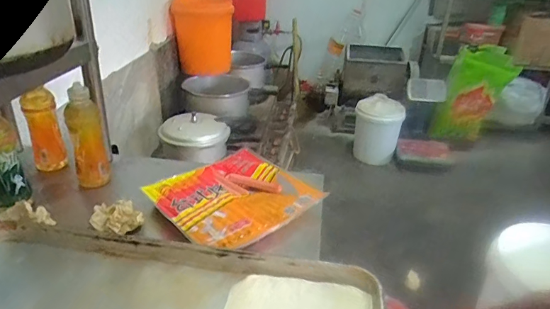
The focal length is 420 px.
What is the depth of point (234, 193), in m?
0.849
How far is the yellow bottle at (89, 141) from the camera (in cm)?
90.6
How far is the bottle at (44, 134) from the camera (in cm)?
95.0
